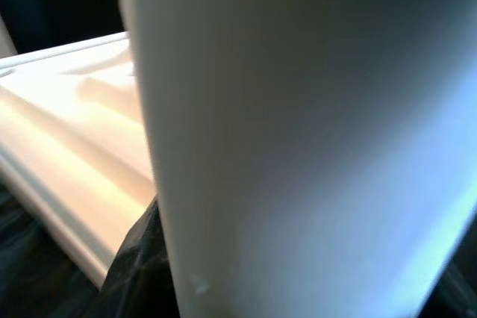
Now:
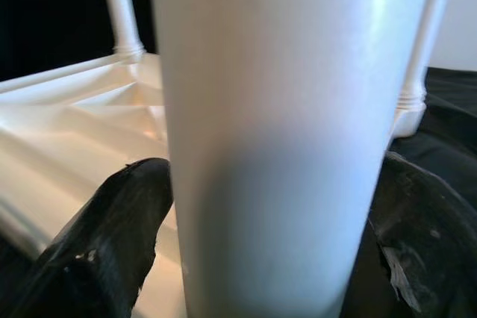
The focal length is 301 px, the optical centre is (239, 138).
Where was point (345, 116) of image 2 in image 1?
out of view
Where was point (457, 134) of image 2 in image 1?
out of view
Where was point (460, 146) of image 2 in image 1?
out of view
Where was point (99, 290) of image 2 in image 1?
on the gripper
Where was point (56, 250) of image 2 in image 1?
on the gripper
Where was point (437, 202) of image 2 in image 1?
on the gripper
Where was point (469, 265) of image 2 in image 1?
out of view
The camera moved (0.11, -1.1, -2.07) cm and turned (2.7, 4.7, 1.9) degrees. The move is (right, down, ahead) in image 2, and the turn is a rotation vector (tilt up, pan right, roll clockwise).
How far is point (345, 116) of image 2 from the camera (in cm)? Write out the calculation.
In image 1: out of view, so can't triangulate
Depth by eye ≈ 4.9 cm
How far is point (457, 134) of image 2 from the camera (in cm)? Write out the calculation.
In image 1: out of view, so can't triangulate
Depth by eye ≈ 29.4 cm
